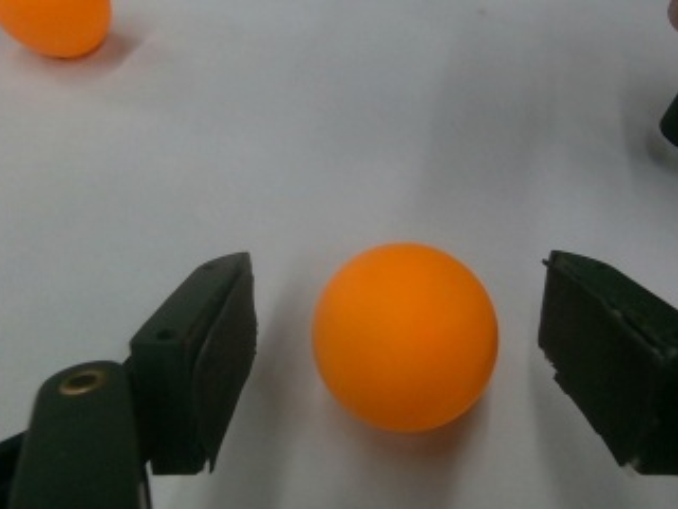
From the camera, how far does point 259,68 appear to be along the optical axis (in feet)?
0.618

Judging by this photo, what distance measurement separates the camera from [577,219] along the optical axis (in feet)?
0.518

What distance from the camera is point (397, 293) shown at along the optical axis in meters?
0.087

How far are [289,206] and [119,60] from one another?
0.328ft

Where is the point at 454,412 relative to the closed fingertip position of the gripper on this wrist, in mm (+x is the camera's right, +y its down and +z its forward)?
(10, 24, -22)

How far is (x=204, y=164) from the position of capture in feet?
0.511

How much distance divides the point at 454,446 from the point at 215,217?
9.4 centimetres

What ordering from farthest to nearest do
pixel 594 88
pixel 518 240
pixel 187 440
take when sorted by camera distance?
pixel 594 88 → pixel 518 240 → pixel 187 440

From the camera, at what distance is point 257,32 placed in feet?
0.668

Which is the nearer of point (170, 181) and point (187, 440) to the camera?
point (187, 440)

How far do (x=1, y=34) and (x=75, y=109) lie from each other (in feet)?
0.190

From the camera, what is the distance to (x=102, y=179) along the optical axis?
0.148 meters

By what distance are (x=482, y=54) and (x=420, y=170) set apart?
0.290ft

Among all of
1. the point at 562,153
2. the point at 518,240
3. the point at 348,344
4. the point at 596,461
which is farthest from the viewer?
the point at 562,153

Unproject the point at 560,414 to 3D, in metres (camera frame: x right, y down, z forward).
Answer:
(0.057, 0.042, 0.117)

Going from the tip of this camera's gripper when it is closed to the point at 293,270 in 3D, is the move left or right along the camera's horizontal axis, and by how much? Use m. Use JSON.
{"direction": "left", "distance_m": 0.026}

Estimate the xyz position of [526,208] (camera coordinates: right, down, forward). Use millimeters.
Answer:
(65, -16, 158)

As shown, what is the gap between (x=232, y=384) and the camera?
0.270 ft

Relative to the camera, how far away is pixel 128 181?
5.83 inches

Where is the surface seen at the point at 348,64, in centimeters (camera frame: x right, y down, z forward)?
(0.4, -8.1, 19.6)

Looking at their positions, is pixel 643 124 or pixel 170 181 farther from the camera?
pixel 643 124

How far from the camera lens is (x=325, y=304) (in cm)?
9.5

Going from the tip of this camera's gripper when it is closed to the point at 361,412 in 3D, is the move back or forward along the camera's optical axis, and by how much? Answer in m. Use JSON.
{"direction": "back", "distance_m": 0.020}

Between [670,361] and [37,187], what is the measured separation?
0.165 m

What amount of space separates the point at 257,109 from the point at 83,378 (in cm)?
13.1

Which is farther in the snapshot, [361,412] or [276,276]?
[276,276]

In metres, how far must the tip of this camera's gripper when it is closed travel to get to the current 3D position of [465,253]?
0.042
